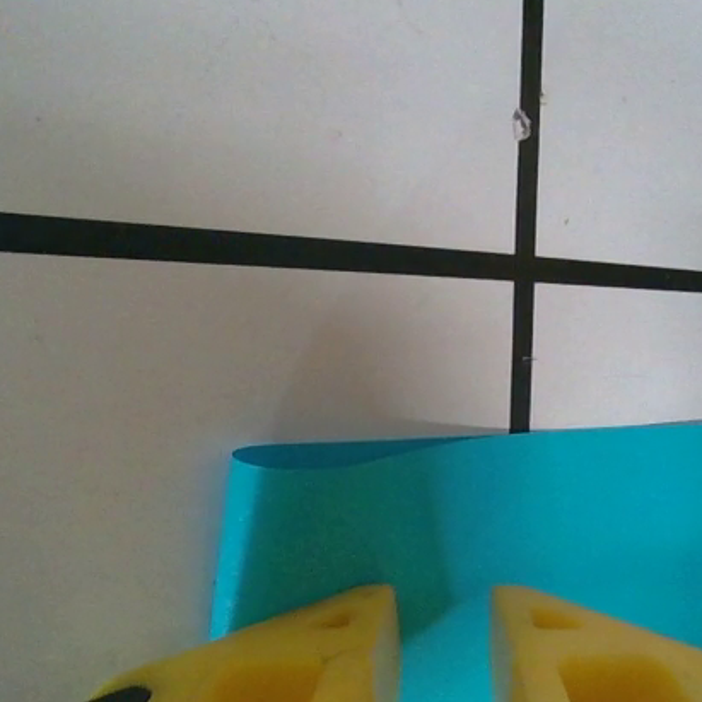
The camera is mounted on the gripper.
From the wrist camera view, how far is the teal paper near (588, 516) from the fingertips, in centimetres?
3.3 centimetres.
